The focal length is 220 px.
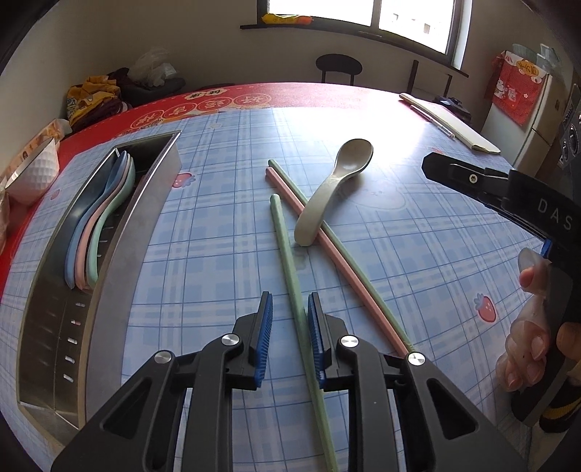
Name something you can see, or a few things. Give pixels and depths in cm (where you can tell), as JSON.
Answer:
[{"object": "steel holder", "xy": [120, 247], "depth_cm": 10.9}, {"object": "white bowl", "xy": [35, 174]}, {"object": "beige spoon", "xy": [338, 182], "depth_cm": 16.7}, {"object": "pink chopstick", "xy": [358, 287], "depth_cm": 13.4}, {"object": "chair", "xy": [338, 67], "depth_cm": 88.3}, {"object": "pale green chopstick", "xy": [283, 247], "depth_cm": 15.3}]

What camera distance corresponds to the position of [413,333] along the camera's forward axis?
0.387 ft

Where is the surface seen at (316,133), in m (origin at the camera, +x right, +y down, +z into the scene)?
(0.035, -0.140, 0.265)

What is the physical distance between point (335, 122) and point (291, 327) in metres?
0.291

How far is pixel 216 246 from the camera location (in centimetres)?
15.4

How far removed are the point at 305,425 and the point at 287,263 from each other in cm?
10.0

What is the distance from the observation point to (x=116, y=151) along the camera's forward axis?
183 millimetres

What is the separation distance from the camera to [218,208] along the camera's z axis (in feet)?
0.582

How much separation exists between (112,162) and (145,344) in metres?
0.200

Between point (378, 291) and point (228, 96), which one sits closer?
point (378, 291)

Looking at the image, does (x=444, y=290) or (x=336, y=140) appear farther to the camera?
(x=336, y=140)

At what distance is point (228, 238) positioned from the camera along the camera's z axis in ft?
0.522

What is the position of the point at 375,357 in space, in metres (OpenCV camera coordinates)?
(0.030, 0.040, 0.065)

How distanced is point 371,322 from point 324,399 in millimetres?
54

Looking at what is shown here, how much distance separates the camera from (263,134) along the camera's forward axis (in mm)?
258

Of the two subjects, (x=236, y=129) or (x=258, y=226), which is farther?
(x=236, y=129)

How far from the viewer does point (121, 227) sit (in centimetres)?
11.2

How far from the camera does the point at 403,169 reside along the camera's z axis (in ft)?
0.743
